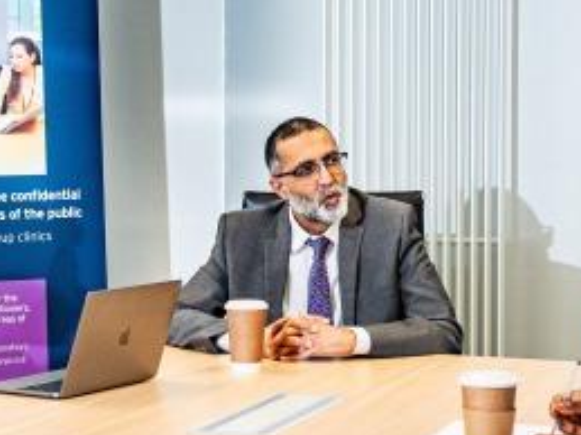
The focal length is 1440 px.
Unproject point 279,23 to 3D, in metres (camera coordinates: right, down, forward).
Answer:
(-0.05, -0.77, 5.72)

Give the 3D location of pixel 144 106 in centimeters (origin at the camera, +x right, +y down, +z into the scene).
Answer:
(-59, -45, 581)

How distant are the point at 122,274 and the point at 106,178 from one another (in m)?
0.39

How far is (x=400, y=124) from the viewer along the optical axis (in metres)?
5.37

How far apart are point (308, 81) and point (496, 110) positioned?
2.61 feet

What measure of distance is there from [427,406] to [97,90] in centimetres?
236

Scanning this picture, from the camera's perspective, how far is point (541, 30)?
17.6 feet

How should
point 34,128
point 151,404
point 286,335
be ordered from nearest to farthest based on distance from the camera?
point 151,404 → point 286,335 → point 34,128

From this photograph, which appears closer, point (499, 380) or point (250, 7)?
point (499, 380)

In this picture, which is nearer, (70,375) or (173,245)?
(70,375)

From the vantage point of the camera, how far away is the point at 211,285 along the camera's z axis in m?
3.97

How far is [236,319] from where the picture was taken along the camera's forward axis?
343 centimetres

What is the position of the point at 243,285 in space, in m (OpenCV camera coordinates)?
(-0.13, 0.19, 3.98)

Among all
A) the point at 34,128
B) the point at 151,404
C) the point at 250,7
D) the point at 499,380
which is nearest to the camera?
the point at 499,380

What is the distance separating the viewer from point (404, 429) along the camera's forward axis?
2777 millimetres

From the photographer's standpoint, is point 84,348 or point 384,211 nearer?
point 84,348

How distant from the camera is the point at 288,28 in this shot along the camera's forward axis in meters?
5.70

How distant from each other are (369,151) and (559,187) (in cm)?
72

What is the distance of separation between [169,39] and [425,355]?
2.51 metres

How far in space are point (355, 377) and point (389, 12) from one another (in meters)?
2.33

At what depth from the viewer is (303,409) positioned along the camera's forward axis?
297 cm

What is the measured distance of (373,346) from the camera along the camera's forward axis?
11.8 ft

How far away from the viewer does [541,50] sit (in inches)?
211
